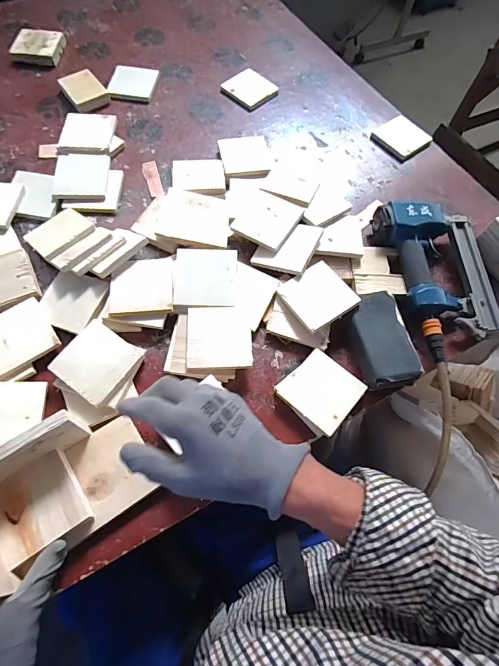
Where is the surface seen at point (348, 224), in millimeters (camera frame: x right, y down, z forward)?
(166, -181, 650)

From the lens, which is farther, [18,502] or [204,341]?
[204,341]

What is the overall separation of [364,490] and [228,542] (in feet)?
1.219

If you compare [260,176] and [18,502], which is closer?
[18,502]

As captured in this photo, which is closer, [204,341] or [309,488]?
[309,488]

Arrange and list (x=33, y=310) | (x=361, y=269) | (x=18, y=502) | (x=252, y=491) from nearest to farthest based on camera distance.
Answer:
(x=252, y=491)
(x=18, y=502)
(x=33, y=310)
(x=361, y=269)

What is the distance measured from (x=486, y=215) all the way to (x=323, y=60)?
50.1 centimetres

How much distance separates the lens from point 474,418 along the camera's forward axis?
748 mm

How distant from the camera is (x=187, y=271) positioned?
57.6cm

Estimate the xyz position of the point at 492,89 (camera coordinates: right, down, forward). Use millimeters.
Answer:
(847, -850, 1361)

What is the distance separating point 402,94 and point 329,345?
6.027 ft

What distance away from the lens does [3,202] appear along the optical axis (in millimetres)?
640

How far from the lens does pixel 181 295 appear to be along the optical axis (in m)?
0.564

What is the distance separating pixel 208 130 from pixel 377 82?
1560mm

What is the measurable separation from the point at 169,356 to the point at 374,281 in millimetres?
333

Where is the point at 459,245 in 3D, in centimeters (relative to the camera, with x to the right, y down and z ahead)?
(33.9, -14.2, 63.1)

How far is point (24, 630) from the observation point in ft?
1.228

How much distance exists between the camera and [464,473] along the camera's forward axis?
0.589 meters

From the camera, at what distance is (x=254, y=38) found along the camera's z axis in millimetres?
884

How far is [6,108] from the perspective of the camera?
2.465ft

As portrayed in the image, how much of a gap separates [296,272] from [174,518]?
0.374 metres

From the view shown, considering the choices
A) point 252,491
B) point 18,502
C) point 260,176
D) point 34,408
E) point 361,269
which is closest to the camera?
point 252,491

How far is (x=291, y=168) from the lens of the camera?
70.5cm
